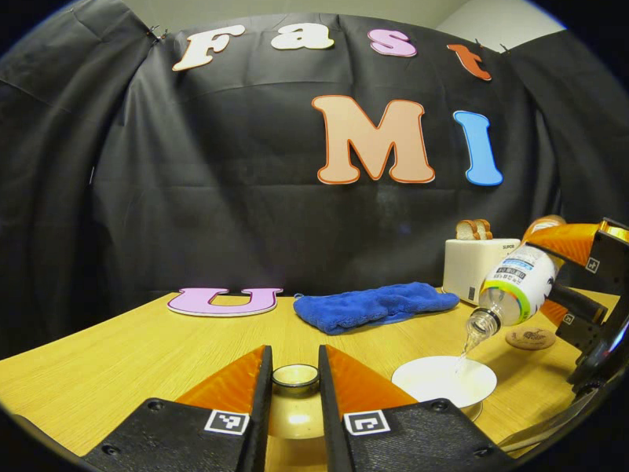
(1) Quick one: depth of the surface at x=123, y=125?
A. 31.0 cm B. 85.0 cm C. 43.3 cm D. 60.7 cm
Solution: D. 60.7 cm
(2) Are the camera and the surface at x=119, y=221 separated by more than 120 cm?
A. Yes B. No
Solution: B. No
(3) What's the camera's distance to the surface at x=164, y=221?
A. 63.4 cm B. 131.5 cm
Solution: A. 63.4 cm
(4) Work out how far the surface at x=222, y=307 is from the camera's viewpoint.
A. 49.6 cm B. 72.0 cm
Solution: A. 49.6 cm
